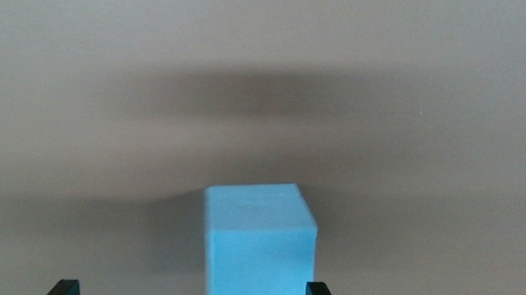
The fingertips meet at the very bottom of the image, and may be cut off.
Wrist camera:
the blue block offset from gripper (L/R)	right: 0.032 m
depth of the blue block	0.197 m
